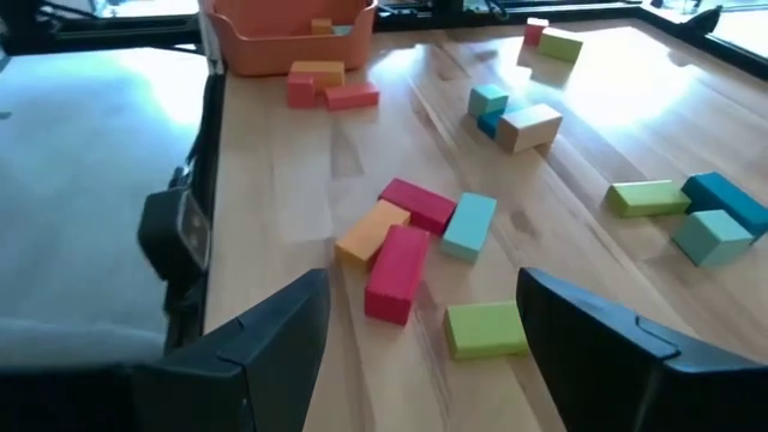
Suppose the frame were flipped horizontally; would the green block at (x=643, y=198) then be rightward of the blue block at (x=465, y=234)?
(A) yes (B) no
(B)

Which direction, left or right in the image, do you nudge the orange block at (x=358, y=245) to move it farther from the green block at (x=643, y=198)?
(A) right (B) left
(B)

